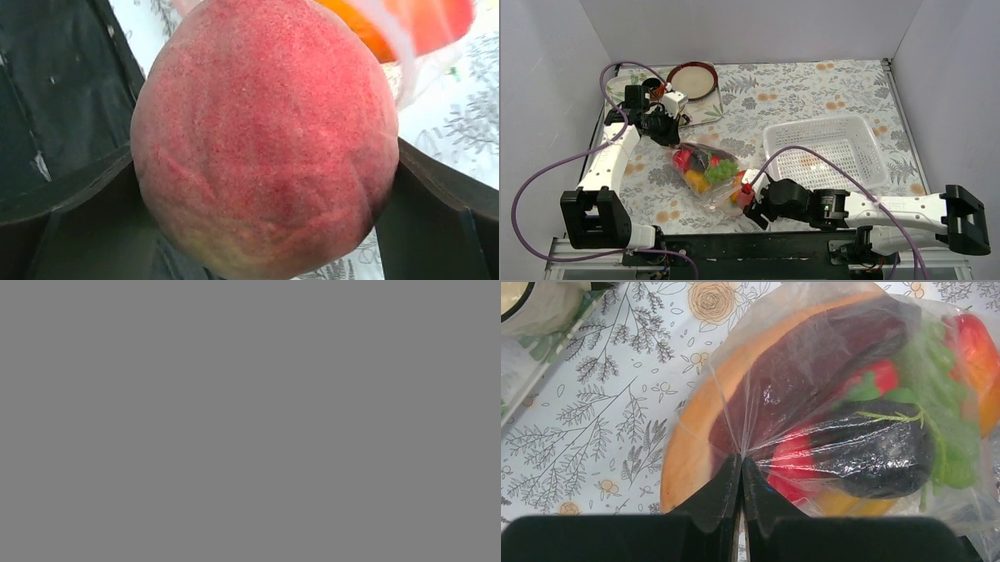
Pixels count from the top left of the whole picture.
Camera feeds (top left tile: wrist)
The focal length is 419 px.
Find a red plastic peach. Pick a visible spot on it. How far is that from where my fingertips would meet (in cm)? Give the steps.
Where the fingertips would meet: pixel (268, 133), depth ≈ 14.9 cm
Red plastic peach: pixel (261, 108), depth ≈ 8.8 cm
Ahead = object depth − fingertip depth = 8.8 − 14.9 = -6.1 cm
Right of the fingertips ≈ -0.1 cm
Down from the fingertips ≈ -1.3 cm
Straight-line distance = √(ahead² + right² + down²) = √((-6.1)² + (-0.1)² + (-1.3)²) = 6.2 cm
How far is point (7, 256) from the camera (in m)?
0.054
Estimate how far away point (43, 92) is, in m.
0.258
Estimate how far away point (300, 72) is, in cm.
9.0
